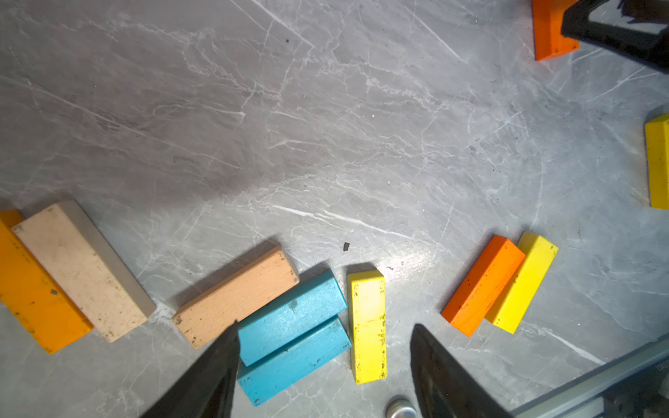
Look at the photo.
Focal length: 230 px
Question: How big is the sideways gap from the hand to the paired yellow block at pixel [54, 328], and which way, in mm? Positive means right.
Answer: -177

Question: If we only count the gripper's forward direction, how far is the tan wooden block at pixel [61, 237] from the fingertips, in mm?
Answer: 59

Question: how much do i slide the jaws over and up or down so they're lined up on the tan wooden block at pixel [61, 237]
Measure in mm. Positive means right and down.
Answer: (-166, -6)

Question: Does the TCP fall short of the paired yellow block at pixel [54, 328] after 23 mm along its heading?
Answer: Yes

